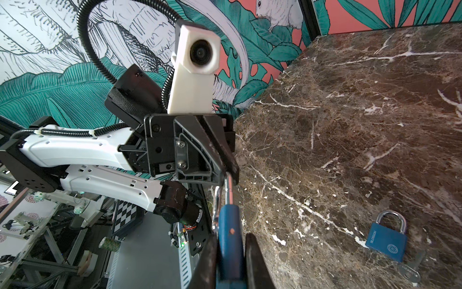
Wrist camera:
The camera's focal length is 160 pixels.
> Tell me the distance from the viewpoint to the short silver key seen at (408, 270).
The depth is 21 centimeters.
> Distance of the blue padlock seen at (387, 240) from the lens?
Approximately 23 centimeters.
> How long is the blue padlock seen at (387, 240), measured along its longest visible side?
I'd say 6 centimeters.
